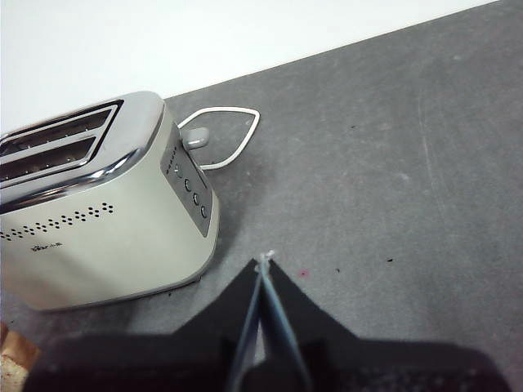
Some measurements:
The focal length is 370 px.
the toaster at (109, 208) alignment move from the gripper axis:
0.137 m left, 0.055 m down
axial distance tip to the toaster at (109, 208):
0.181 m
